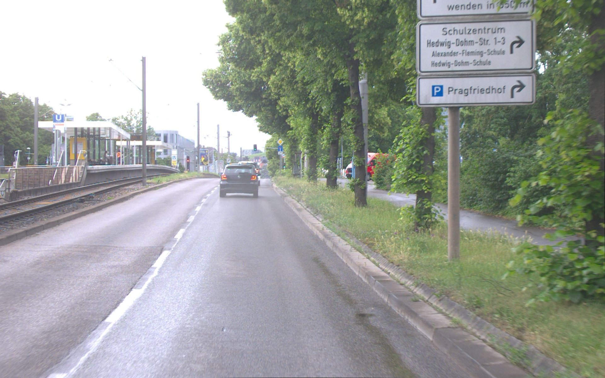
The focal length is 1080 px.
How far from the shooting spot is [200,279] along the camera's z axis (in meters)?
15.5

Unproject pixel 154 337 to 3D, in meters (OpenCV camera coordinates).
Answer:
(-1.41, 1.46, 10.43)

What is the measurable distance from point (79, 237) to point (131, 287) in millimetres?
8376

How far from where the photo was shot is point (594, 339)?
321 inches

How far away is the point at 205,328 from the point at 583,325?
387cm

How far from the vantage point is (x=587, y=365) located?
23.9 feet

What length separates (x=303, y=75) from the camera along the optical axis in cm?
5113

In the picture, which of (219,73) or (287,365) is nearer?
(287,365)

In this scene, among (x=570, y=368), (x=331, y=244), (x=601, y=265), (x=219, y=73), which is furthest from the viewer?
(x=219, y=73)

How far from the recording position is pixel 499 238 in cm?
1944

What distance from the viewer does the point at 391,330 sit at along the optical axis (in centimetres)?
1110

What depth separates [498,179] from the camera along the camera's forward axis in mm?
31511

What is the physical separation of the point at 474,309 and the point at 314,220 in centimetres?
1948

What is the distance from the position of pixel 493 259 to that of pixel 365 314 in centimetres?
306

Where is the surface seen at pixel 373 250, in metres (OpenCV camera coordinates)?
(1.25, 1.11, 18.37)

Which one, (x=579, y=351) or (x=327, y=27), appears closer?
(x=579, y=351)

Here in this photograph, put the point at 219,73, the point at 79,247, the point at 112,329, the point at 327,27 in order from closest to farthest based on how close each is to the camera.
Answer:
the point at 112,329 → the point at 79,247 → the point at 327,27 → the point at 219,73

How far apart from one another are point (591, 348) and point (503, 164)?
2419 cm

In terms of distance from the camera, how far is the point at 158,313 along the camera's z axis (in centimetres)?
1212

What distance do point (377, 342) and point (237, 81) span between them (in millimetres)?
64341

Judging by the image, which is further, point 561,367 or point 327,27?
point 327,27

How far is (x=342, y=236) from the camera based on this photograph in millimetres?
22259

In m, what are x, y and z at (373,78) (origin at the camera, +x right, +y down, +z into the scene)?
(2.63, -3.79, 38.71)
